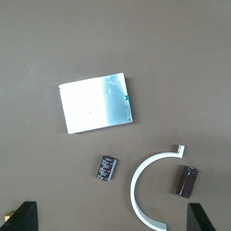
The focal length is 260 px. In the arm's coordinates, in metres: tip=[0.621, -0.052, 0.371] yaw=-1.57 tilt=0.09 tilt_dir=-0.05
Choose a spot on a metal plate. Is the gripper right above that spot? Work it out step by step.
Metal plate: at (94, 102)
Where the gripper would land: (122, 150)
Gap right in the picture ≈ -0.053 m
Gap up in the picture ≈ 0.101 m
Picture right, in the arm's axes = (cos(yaw), sin(yaw)) = (cos(-1.57), sin(-1.57)) = (0.001, -1.000)
Picture up, in the arm's axes = (-sin(yaw), cos(yaw)) = (1.000, 0.001)
Move = gap right × picture right + gap up × picture up = -0.053 × (0.001, -1.000) + 0.101 × (1.000, 0.001) = (0.101, 0.053) m
New position = tip + move = (0.621, -0.052) + (0.101, 0.053) = (0.722, 0.001) m
Distance to move = √(0.101² + 0.053²) = 0.114 m
Lined up (within 0.02 m)? 0.114 ≥ 0.02, so no
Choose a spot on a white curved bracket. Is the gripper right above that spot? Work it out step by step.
White curved bracket: at (134, 188)
Where the gripper would land: (122, 150)
Gap right in the picture ≈ 0.022 m
Gap up in the picture ≈ -0.073 m
Picture right, in the arm's axes = (cos(yaw), sin(yaw)) = (cos(-1.57), sin(-1.57)) = (0.001, -1.000)
Picture up, in the arm's axes = (-sin(yaw), cos(yaw)) = (1.000, 0.001)
Move = gap right × picture right + gap up × picture up = 0.022 × (0.001, -1.000) + (-0.073) × (1.000, 0.001) = (-0.073, -0.022) m
New position = tip + move = (0.621, -0.052) + (-0.073, -0.022) = (0.548, -0.074) m
Distance to move = √((-0.073)² + (-0.022)²) = 0.076 m
Lined up (within 0.02 m)? 0.076 ≥ 0.02, so no
